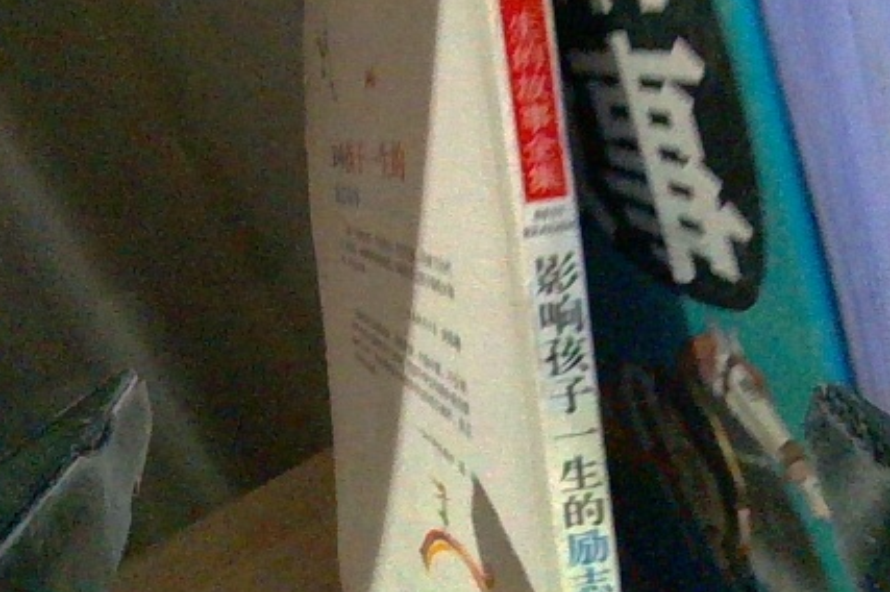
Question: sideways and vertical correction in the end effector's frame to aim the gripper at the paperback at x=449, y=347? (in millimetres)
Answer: Left 1 mm, down 23 mm.

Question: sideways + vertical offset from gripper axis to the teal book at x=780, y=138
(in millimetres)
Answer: Right 35 mm, up 31 mm.

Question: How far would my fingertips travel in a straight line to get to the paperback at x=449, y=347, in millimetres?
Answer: Around 48 mm.

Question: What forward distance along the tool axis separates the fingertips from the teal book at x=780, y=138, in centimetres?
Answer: Around 1.1 cm.

